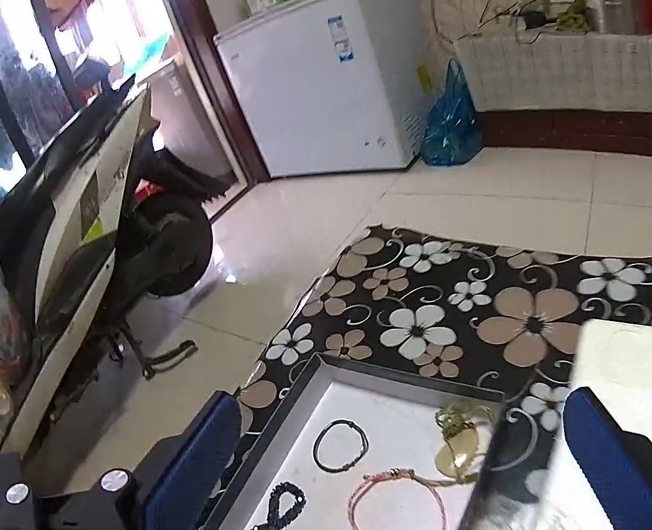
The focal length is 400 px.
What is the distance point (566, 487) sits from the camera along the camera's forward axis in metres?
0.134

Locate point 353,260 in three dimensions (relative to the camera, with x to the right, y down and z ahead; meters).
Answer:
(0.034, -0.005, 0.496)

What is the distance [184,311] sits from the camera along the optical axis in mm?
1427

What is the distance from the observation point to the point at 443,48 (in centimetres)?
170.4

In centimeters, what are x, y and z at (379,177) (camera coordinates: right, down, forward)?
(22.0, -37.3, 167.9)

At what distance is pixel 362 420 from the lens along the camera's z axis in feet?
1.028

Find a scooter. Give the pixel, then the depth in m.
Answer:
[98,222], 0.979 m

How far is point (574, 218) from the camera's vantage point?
102.9 cm

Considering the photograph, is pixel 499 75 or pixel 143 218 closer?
pixel 143 218

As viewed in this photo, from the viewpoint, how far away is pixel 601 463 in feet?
0.225

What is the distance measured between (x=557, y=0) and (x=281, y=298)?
165.6 centimetres

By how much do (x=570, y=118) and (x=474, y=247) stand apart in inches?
48.29

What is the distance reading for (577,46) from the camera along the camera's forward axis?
103.7cm

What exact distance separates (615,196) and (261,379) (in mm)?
1216

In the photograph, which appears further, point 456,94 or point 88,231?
point 456,94

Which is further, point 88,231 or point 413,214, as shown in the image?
point 413,214

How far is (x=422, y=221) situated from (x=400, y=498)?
3.718 ft

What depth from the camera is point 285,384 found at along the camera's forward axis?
38.1cm
